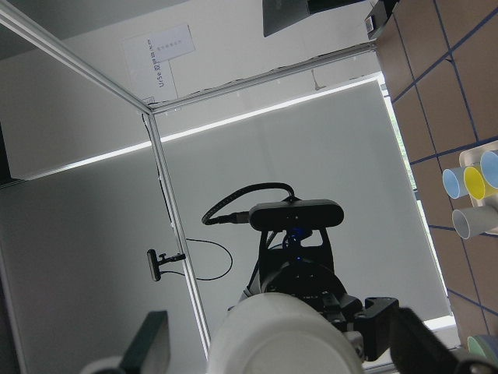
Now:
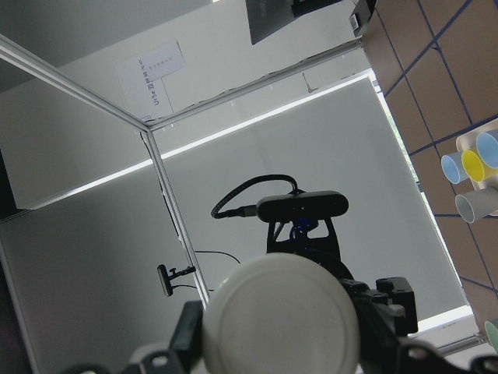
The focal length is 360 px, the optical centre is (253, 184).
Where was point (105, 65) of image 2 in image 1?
[113, 41]
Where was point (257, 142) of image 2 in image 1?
[259, 134]
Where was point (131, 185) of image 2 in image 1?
[128, 165]
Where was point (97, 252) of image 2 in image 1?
[88, 230]
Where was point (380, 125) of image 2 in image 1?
[383, 129]
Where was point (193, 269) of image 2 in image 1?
[183, 256]
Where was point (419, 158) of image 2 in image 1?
[419, 168]
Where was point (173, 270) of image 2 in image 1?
[162, 256]
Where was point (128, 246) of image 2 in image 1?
[120, 226]
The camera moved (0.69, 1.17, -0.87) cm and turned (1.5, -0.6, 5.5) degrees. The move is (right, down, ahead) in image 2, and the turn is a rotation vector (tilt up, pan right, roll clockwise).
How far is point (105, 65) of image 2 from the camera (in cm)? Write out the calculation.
Match in image 1: (113, 41)
Lens distortion: small
Without the rotation = (113, 41) rotated by (-1.5, 0.6, -5.5) degrees = (106, 66)
Parallax in x = 106 - 105 = 1 px, too small to triangulate
Depth by eye ≈ 243.0 cm
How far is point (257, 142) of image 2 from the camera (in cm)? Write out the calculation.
Match in image 1: (259, 134)
Lens distortion: small
Without the rotation = (259, 134) rotated by (-1.5, 0.6, -5.5) degrees = (258, 143)
Parallax in x = 258 - 257 = 1 px, too small to triangulate
Depth by eye ≈ 208.7 cm
